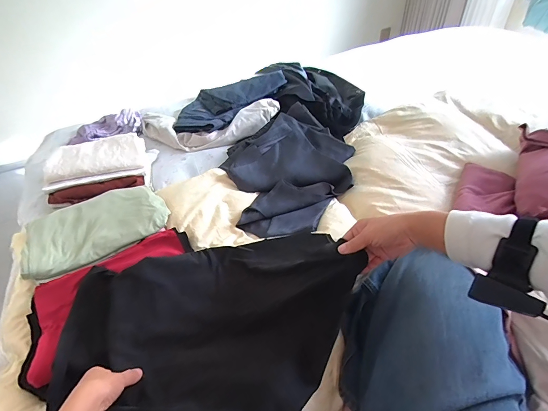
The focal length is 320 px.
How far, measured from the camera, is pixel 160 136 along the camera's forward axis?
107.1cm

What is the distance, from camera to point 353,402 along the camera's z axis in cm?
52.6

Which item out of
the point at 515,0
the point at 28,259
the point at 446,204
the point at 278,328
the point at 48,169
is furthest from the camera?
the point at 515,0

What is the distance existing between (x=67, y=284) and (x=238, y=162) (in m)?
0.515

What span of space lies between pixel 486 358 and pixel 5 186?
2592 millimetres

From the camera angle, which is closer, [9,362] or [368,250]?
[368,250]

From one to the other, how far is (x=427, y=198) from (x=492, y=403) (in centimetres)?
45.7

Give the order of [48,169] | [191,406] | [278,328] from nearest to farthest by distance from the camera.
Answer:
[191,406]
[278,328]
[48,169]

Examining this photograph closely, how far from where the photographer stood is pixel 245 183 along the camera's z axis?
0.883 meters

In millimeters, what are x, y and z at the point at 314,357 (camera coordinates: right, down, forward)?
(63, 237, 500)

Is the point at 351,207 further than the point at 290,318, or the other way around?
the point at 351,207

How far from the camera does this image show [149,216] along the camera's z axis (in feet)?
2.459

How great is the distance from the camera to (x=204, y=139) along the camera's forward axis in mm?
1033

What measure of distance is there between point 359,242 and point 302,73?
98.5 centimetres

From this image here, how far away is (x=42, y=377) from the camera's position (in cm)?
50.5

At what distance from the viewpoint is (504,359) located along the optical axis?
464 millimetres

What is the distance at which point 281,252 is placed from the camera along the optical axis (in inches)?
26.37

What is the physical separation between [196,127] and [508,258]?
3.053ft

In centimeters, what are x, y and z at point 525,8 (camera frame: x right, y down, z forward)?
(157.9, -123.8, 200.9)

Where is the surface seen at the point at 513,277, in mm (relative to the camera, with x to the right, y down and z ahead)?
(273, 82, 364)

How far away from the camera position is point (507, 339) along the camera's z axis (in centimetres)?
50.6

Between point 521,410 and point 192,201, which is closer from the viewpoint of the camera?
point 521,410

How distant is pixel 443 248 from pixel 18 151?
8.984ft
